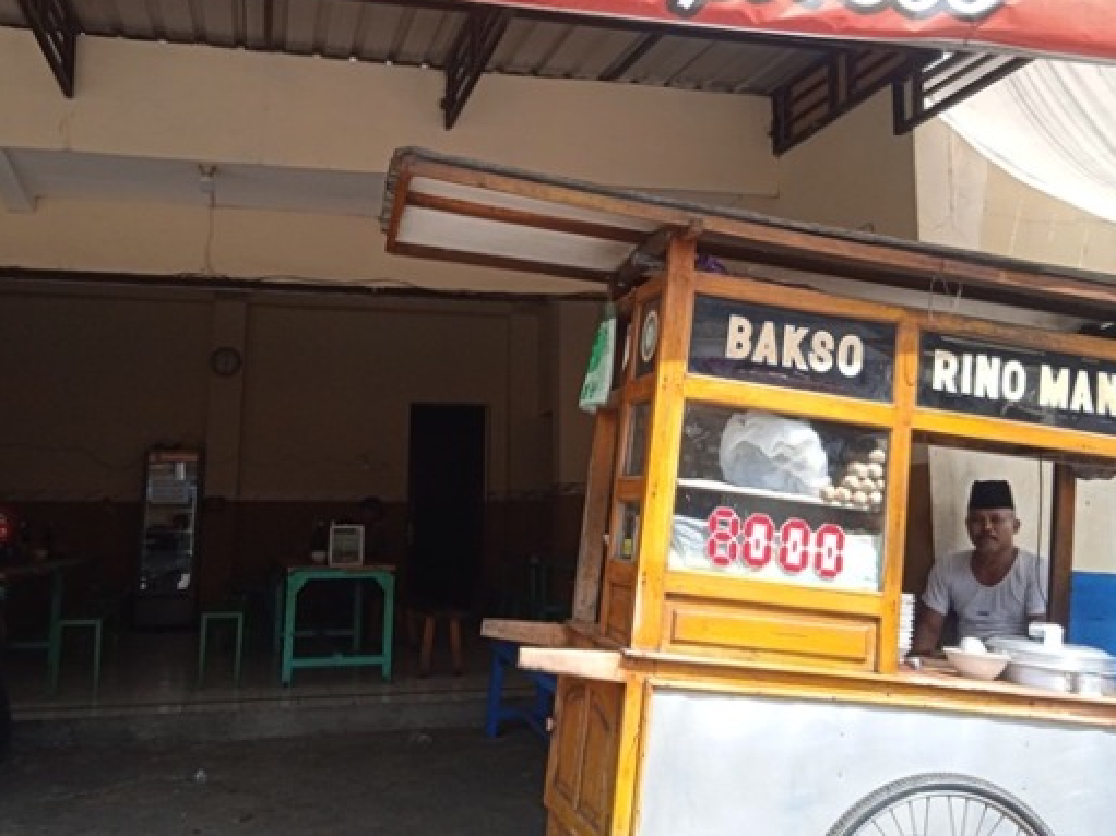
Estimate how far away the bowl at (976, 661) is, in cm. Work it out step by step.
Endpoints: (943, 653), (1007, 664)
Physical span ≈ 16.1 cm
Apparent span = sqrt((1007 - 943)^2 + (664 - 653)^2) = 65 px
Focal length ≈ 1080 px
Depth = focal length * physical span / apparent span = 1080 * 16.1 / 65 = 267.5 cm
